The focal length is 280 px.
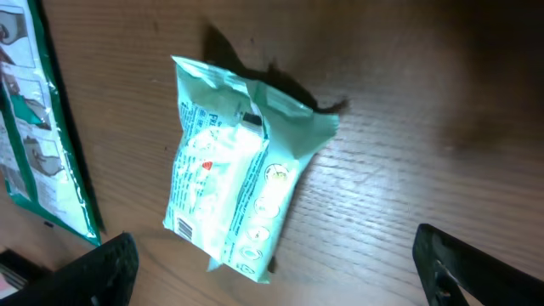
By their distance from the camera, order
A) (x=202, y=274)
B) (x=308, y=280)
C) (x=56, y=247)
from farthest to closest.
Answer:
(x=56, y=247)
(x=202, y=274)
(x=308, y=280)

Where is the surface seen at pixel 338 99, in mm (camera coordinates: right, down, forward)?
(31, -23, 123)

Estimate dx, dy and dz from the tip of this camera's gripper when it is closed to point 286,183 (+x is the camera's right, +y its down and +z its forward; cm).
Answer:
(0.8, -2.1, 2.7)

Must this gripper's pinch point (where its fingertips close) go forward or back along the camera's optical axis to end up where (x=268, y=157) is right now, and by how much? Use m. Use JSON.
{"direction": "forward", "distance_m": 0.026}

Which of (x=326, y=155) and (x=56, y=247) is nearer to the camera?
(x=326, y=155)

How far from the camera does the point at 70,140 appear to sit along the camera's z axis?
232 mm

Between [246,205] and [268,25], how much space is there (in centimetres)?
8.4

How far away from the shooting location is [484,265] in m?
0.066

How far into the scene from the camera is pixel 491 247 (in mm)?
120

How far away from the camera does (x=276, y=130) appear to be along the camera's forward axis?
120 millimetres

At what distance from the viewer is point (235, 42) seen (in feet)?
0.437

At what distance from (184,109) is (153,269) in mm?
197

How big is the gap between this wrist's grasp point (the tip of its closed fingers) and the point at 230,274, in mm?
136

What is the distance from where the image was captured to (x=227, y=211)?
0.142 m

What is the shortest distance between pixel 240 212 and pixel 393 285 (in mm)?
94

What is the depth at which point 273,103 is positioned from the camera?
126 mm

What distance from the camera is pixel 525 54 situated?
9.1 centimetres

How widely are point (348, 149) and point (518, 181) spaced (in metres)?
0.066

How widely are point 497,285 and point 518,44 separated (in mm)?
78

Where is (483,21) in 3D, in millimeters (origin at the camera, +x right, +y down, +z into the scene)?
(72, -44, 92)

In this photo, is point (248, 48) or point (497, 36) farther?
point (248, 48)

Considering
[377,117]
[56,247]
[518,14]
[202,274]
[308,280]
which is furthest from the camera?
[56,247]

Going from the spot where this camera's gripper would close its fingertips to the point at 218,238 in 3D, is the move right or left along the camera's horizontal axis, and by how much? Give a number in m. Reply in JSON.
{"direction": "left", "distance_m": 0.028}

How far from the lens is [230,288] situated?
0.722 ft

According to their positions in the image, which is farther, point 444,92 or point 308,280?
point 308,280

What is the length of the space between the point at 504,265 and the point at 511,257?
0.240 ft

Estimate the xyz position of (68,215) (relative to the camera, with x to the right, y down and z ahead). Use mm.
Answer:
(-190, 60, 258)
